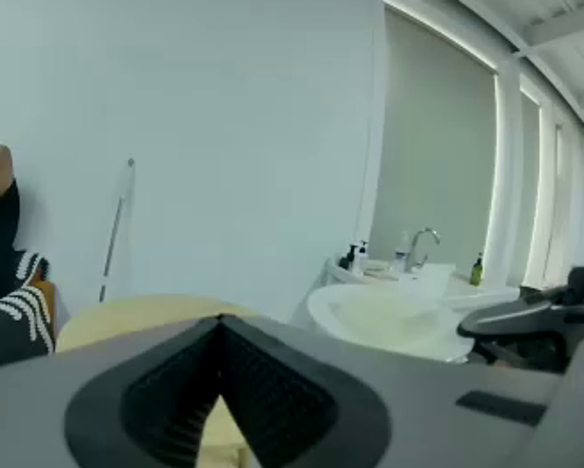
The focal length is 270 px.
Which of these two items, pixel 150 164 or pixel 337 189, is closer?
pixel 150 164

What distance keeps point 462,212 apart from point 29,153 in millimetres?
2521

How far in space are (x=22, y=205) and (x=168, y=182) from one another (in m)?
0.701

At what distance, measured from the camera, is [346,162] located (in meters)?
1.357

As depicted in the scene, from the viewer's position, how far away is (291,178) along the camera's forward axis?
49.44 inches

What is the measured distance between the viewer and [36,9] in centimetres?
61.1

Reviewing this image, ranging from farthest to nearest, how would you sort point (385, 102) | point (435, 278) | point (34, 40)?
1. point (435, 278)
2. point (385, 102)
3. point (34, 40)

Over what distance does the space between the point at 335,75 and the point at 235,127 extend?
60.8cm

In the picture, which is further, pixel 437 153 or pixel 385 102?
pixel 437 153

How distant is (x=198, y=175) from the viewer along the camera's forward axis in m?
1.089

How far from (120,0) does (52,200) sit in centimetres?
101.1

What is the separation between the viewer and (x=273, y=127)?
1178 millimetres

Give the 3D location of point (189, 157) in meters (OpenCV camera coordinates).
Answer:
(-0.433, -0.327, 1.059)

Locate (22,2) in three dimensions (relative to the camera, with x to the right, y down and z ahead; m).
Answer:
(-1.247, -1.106, 0.561)

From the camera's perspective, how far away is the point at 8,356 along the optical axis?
0.511m

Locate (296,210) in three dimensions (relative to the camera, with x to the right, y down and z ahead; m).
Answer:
(0.023, -0.109, 1.295)

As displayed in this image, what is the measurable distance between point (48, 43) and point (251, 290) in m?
1.545

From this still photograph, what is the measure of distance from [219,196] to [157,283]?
48.9cm

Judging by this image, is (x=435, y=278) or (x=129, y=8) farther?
(x=435, y=278)

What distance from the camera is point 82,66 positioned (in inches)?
31.06

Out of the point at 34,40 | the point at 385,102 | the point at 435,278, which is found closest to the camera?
the point at 34,40

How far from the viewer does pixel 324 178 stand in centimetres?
132.5

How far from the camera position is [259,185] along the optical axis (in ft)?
3.944
